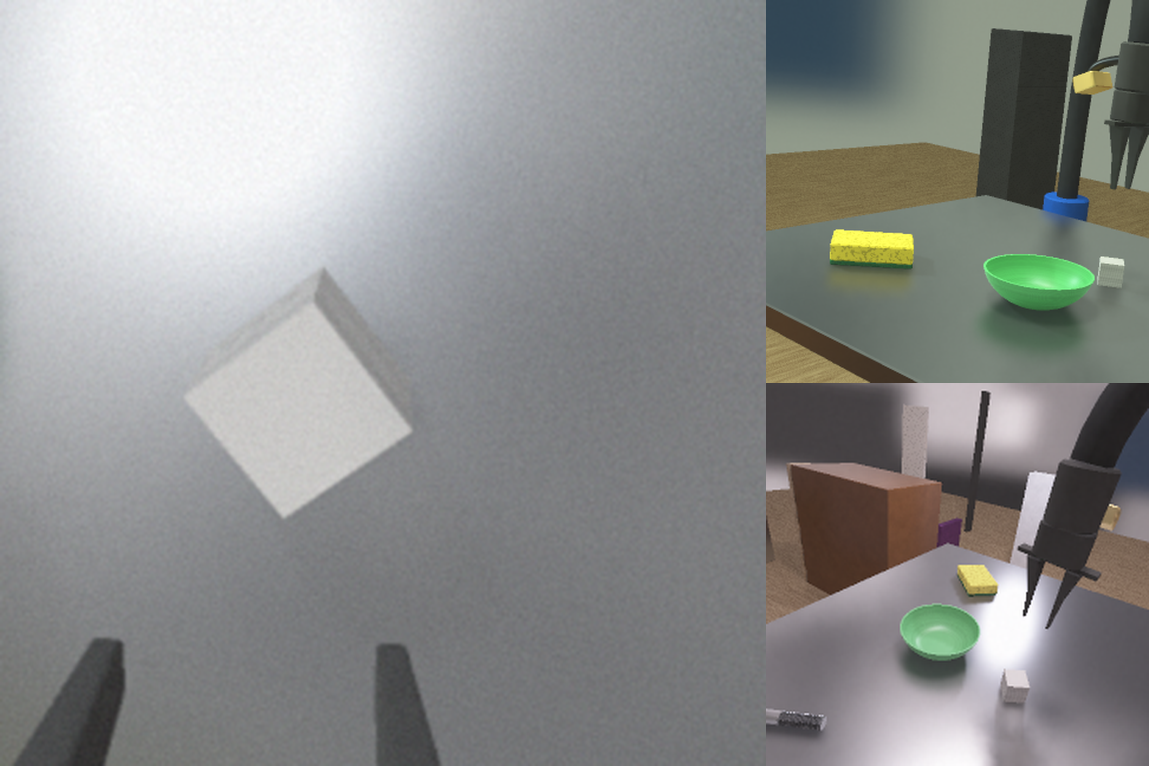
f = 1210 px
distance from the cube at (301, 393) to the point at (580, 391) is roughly 3 inches
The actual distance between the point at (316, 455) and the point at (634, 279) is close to 3 inches.
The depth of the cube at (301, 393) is 9 inches.
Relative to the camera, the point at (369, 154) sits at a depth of 10 inches.
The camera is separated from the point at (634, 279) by 10 inches.
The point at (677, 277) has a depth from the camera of 10 inches.
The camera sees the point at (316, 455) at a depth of 10 inches.
